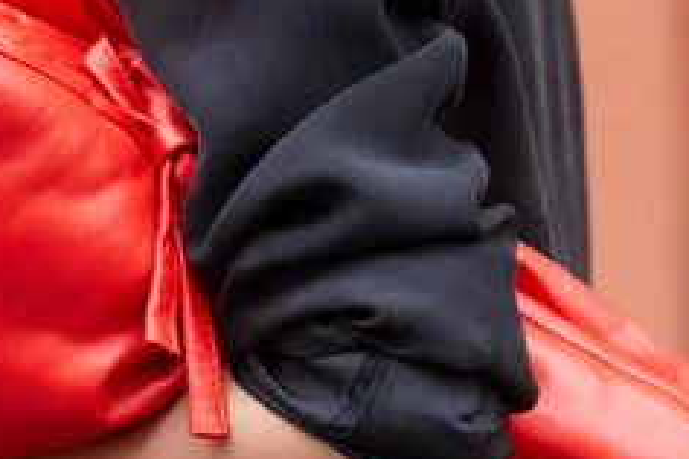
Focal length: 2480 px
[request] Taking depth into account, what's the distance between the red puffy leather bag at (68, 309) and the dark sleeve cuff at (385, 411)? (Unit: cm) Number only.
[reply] 11.8
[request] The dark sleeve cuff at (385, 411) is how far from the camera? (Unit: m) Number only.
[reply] 0.864
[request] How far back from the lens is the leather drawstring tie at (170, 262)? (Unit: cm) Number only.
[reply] 89.6
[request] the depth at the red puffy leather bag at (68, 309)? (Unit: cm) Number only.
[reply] 88.1
